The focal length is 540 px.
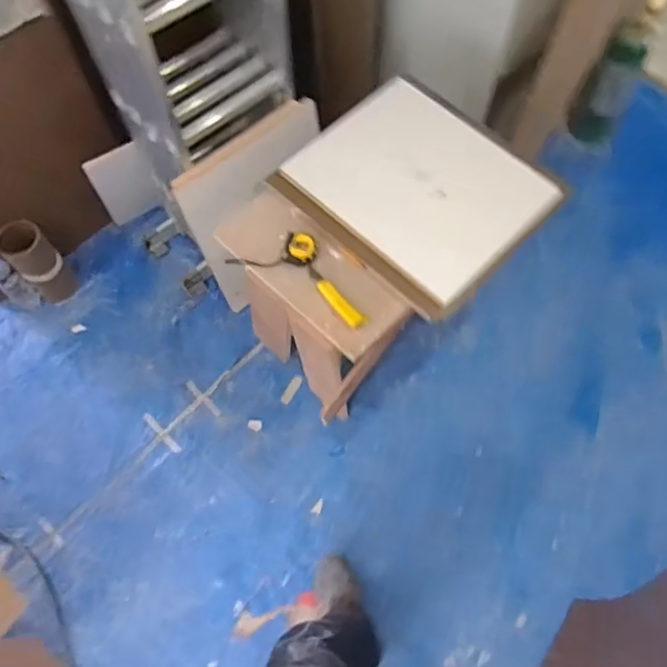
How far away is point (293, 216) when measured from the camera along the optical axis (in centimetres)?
121.1

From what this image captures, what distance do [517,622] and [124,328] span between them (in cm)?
139.2

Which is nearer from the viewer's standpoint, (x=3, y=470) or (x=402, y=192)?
(x=402, y=192)

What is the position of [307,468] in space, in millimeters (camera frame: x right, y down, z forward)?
(-70, 380, 1479)

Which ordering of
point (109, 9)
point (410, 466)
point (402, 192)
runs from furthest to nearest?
point (410, 466)
point (402, 192)
point (109, 9)

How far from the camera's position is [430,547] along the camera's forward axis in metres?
1.367

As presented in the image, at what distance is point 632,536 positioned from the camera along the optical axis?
1441mm

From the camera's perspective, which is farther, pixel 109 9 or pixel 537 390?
pixel 537 390

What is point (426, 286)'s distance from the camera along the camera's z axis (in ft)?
3.663

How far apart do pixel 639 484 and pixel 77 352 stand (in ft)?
5.649

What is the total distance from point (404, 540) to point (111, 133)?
1420mm

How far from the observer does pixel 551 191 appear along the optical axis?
3.723 ft

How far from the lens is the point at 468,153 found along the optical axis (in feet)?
4.020

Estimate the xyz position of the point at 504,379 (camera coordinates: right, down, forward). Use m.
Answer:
(0.516, 0.141, 1.578)

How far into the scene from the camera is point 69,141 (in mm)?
1581

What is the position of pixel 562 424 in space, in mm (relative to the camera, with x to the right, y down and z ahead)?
(664, 265, 1502)

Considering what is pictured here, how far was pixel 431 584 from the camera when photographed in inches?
52.44

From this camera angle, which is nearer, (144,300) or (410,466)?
(410,466)

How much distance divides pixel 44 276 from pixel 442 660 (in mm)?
1515

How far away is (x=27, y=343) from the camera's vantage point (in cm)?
167.9

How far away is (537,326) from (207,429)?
105.9 cm

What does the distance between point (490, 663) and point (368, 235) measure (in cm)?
106.4

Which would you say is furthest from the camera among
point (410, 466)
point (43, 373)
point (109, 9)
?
point (43, 373)
